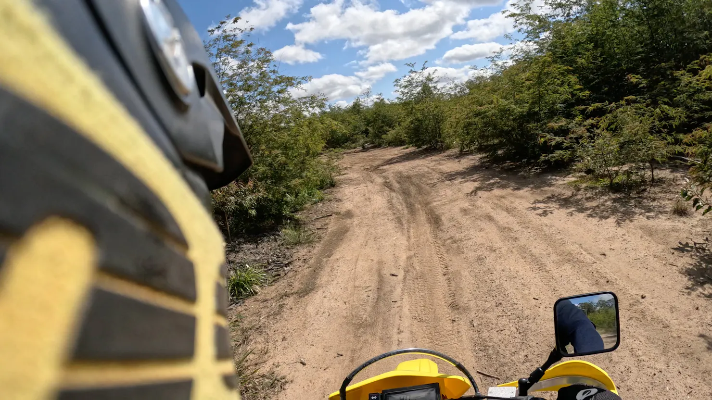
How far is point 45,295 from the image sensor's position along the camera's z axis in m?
0.33

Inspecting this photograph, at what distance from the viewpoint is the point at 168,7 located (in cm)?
60

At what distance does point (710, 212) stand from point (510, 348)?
135 inches

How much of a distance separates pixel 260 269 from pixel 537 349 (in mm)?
4238

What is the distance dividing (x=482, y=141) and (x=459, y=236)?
5354 mm

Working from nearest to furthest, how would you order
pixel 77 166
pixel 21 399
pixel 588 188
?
pixel 21 399 < pixel 77 166 < pixel 588 188

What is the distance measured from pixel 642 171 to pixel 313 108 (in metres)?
6.92

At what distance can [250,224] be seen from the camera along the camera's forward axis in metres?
8.30

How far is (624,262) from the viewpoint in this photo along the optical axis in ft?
14.7

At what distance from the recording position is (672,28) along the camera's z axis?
8.40 meters

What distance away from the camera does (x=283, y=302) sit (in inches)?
208

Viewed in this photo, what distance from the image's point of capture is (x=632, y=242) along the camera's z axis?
4812 mm

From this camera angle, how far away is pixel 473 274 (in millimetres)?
4980

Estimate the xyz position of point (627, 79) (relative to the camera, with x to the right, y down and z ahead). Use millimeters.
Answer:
(6096, -2705, 9016)

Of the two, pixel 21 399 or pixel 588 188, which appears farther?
pixel 588 188

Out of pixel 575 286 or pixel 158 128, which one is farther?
pixel 575 286

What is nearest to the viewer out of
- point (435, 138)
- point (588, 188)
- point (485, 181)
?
point (588, 188)

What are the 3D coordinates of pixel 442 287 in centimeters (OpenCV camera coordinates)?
(105, 106, 488)

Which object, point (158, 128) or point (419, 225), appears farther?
point (419, 225)

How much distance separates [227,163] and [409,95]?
1832 centimetres

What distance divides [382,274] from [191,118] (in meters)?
5.03

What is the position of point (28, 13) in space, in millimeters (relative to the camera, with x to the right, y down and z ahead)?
(-281, -160, 344)

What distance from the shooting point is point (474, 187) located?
8.59 meters
